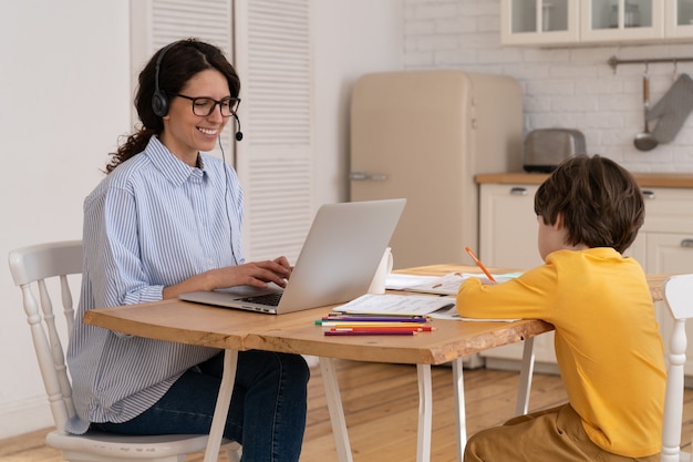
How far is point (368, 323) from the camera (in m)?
2.98
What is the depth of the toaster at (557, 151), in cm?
774.2
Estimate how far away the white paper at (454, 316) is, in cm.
319.1
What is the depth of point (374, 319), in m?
3.06
